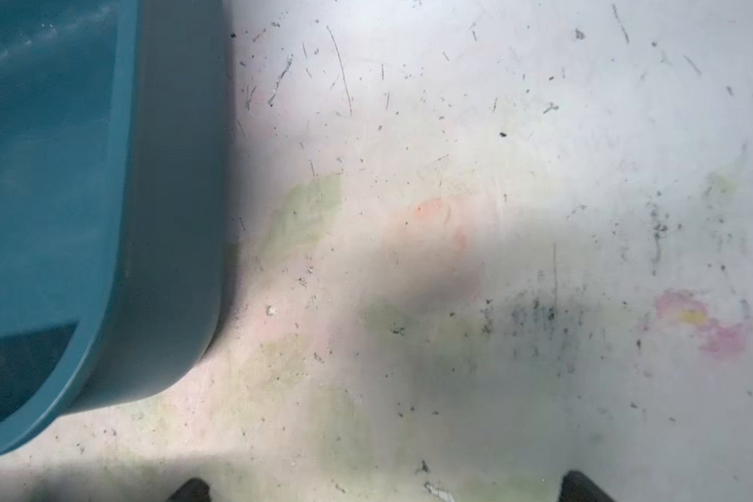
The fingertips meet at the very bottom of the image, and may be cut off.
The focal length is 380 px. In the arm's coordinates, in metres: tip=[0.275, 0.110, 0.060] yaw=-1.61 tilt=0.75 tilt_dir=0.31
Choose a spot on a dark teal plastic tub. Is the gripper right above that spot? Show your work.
Dark teal plastic tub: at (30, 51)
Spot straight below the gripper: (414, 447)
Offset right in the image ≈ -0.254 m
Offset up in the image ≈ 0.217 m
Image right, in the arm's axes = (cos(yaw), sin(yaw)) = (cos(-1.61), sin(-1.61)) = (-0.039, -0.999)
Image up, in the arm's axes = (-sin(yaw), cos(yaw)) = (0.999, -0.039)
Move = offset right * image right + offset up * image up = -0.254 * (-0.039, -0.999) + 0.217 * (0.999, -0.039) = (0.227, 0.245) m
Target = tip + move = (0.275, 0.110) + (0.227, 0.245) = (0.502, 0.355) m
Distance to move = sqrt(0.227^2 + 0.245^2) = 0.334 m
Lined up (within 0.02 m)? 0.334 >= 0.02, so no
